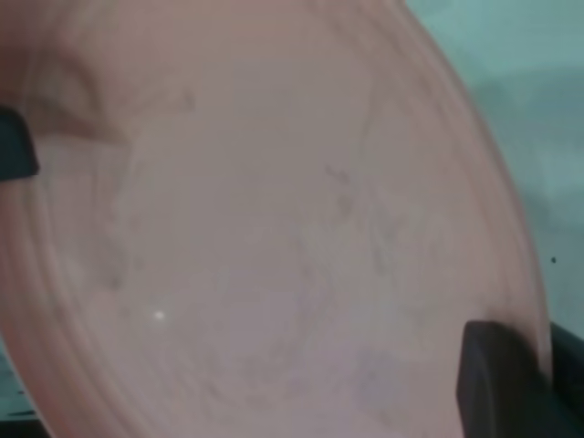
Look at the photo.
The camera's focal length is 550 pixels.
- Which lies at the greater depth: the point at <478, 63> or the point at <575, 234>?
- The point at <478, 63>
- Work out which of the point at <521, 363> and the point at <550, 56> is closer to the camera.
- The point at <521, 363>
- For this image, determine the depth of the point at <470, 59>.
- 25.0 centimetres
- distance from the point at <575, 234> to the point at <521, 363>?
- 11.7 centimetres
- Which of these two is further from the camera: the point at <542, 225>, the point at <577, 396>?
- The point at <542, 225>
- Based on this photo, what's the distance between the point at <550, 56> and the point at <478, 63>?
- 3.3 centimetres
